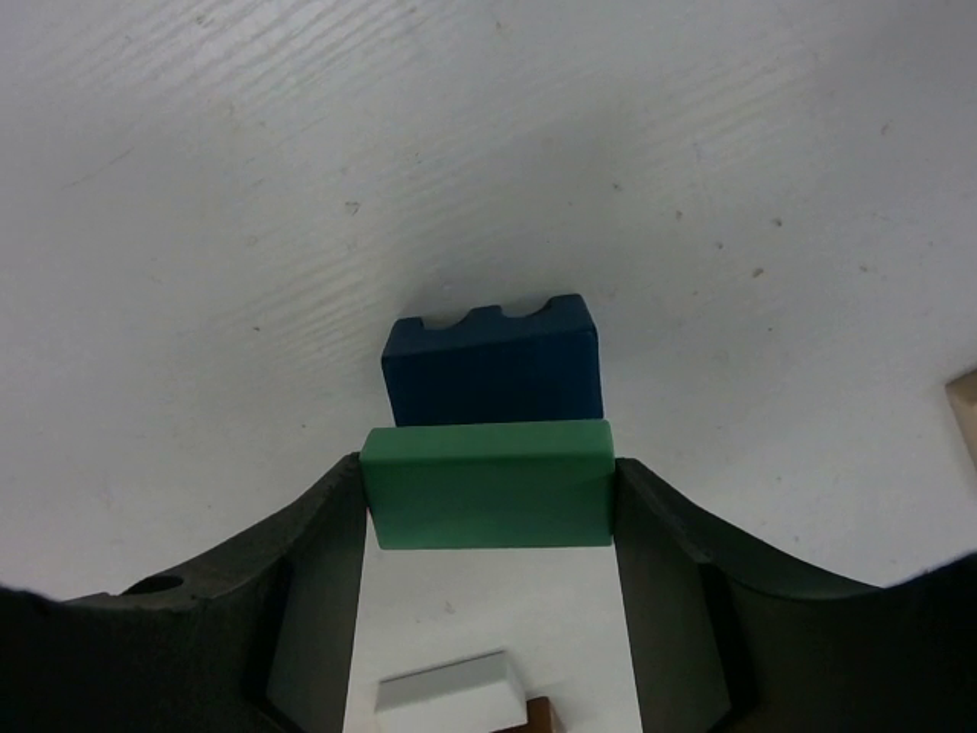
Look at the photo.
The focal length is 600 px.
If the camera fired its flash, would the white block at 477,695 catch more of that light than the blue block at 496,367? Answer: no
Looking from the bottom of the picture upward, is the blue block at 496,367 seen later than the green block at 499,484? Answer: yes
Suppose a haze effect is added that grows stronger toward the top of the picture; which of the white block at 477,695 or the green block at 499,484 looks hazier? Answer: the green block
